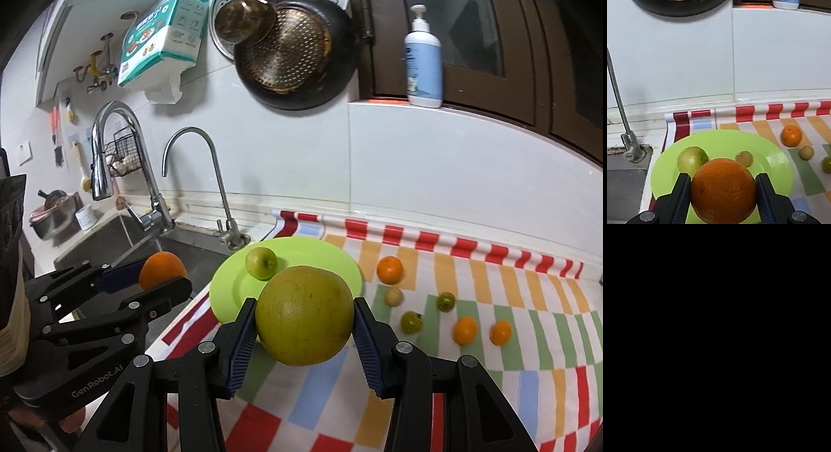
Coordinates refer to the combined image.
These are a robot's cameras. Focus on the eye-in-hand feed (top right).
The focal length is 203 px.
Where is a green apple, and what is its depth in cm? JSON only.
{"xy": [692, 158], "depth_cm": 29.0}
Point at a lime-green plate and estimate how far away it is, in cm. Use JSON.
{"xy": [775, 163], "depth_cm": 32.2}
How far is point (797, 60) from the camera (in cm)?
41.4
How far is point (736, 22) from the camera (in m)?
0.360
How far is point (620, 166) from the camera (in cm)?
37.1
